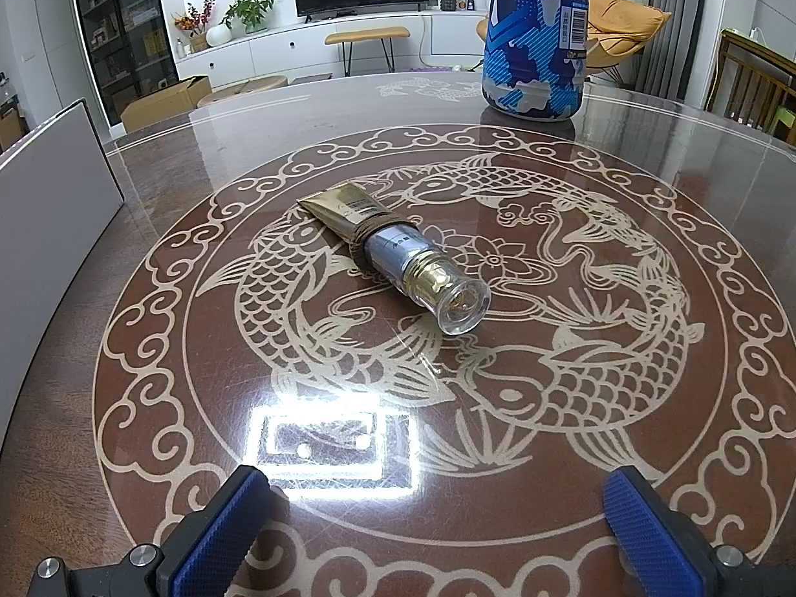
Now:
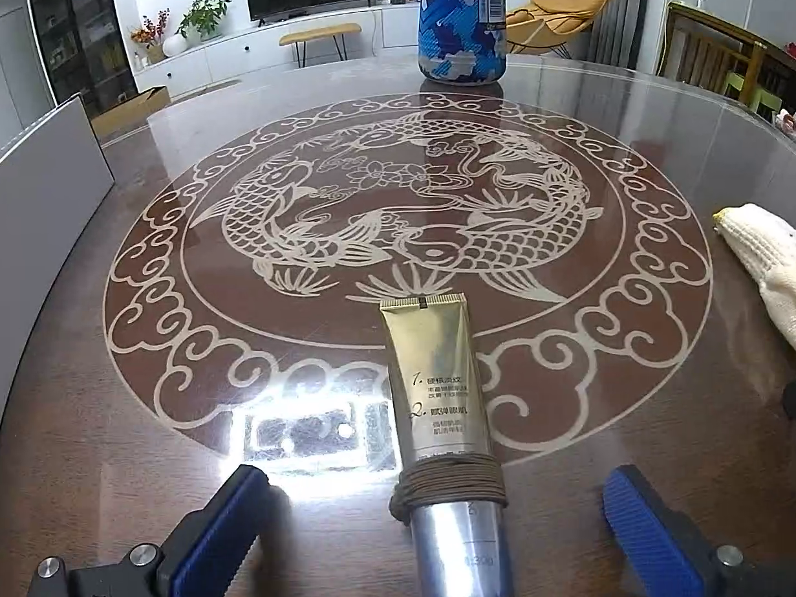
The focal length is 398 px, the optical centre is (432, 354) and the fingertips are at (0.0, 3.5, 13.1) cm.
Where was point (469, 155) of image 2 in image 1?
[549, 229]
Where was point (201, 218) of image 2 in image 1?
[210, 283]
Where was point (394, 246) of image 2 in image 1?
[459, 379]
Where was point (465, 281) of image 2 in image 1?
[547, 445]
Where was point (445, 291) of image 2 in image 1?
[523, 461]
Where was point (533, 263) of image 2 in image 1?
[629, 418]
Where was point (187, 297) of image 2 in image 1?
[187, 410]
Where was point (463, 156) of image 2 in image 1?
[542, 230]
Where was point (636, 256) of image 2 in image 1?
[738, 401]
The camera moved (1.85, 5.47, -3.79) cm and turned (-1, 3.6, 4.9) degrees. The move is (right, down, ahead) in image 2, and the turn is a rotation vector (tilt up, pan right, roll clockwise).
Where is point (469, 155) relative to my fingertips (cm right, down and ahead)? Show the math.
Same point in image 1: (549, 229)
Lens distortion: too large to triangulate
Depth by eye ~ 22.6 cm
Right of the camera ~ 2.3 cm
Down from the camera ~ -12.5 cm
Offset = (right, down, depth) - fingertips = (2.3, -12.5, 22.6) - (0.0, 3.5, 13.1) = (2.3, -16.0, 9.5) cm
If I closed now, would that point be between the fingertips? no
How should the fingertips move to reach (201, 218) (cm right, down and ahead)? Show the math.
Same point in image 1: (210, 283)
Lens distortion: too large to triangulate
Depth by eye ~ 20.3 cm
Right of the camera ~ -14.1 cm
Down from the camera ~ -8.3 cm
Offset = (right, down, depth) - fingertips = (-14.1, -8.3, 20.3) - (0.0, 3.5, 13.1) = (-14.1, -11.8, 7.2) cm
If I closed now, would that point be between the fingertips? no
